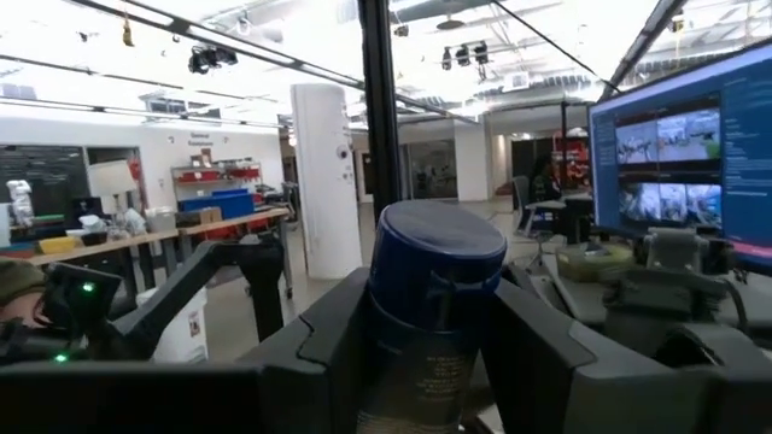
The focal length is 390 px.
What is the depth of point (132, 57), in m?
4.140
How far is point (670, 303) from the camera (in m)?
0.241
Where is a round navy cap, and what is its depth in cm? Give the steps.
Position in the image: (440, 247)
Opposite edges: (373, 254), (499, 276)
Apparent size = √((499 - 373)² + (276 - 254)²) = 128 px
Physical size ≈ 2.9 cm
Depth = focal length × physical size / apparent size = 390 × 2.9 / 128 = 8.8 cm
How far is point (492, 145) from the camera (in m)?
5.399
